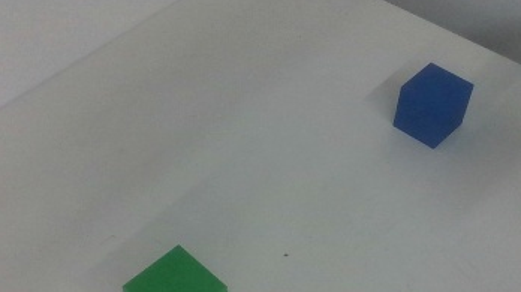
The breadth of the blue cube is about 2.6 inches.
